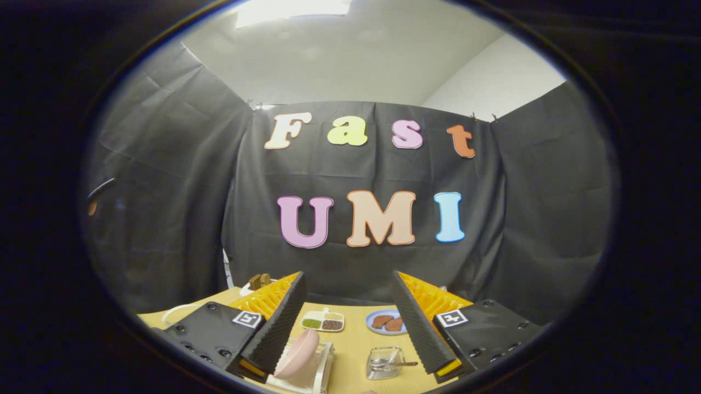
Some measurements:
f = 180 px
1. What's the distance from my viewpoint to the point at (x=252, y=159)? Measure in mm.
957 mm
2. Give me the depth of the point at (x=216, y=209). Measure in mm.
831 mm
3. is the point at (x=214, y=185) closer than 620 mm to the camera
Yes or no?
no
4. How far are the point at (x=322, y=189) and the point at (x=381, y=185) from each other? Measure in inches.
12.0 in
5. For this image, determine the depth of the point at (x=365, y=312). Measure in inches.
24.4 in
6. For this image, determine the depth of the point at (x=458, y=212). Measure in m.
0.872 m
